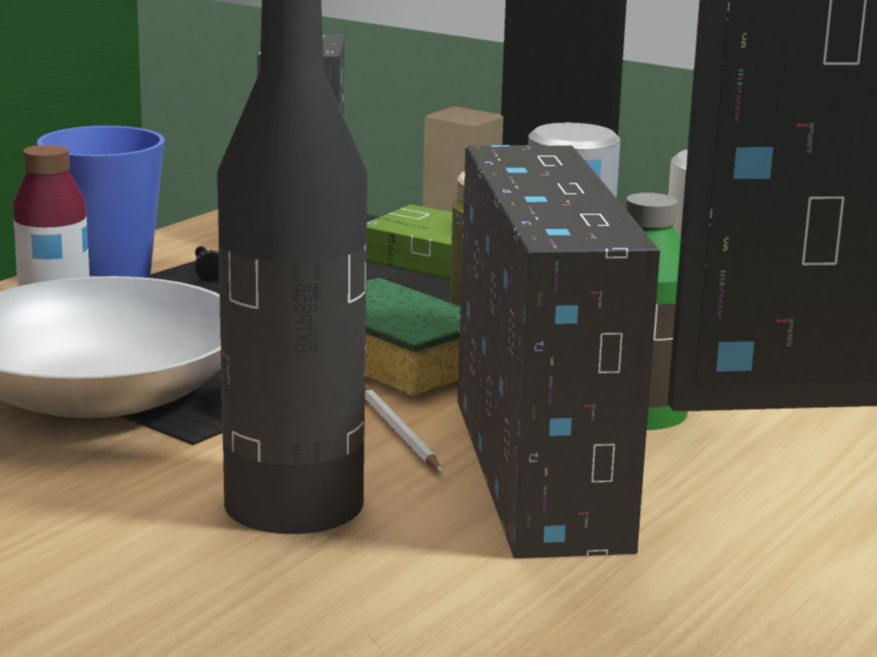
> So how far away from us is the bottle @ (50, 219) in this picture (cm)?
112.9 cm
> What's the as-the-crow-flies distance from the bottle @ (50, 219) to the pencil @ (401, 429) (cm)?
30.7 cm
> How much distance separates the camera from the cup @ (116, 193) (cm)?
118.9 cm
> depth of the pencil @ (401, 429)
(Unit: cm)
99.2 cm
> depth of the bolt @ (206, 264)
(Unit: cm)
124.3 cm
